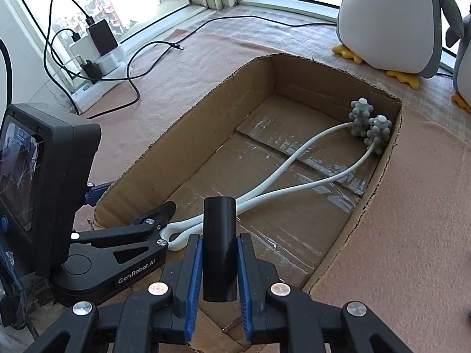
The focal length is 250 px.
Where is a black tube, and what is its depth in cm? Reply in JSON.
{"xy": [218, 239], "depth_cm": 11.5}
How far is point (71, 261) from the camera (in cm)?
12.3
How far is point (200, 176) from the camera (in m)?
0.261
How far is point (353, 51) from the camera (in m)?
0.309
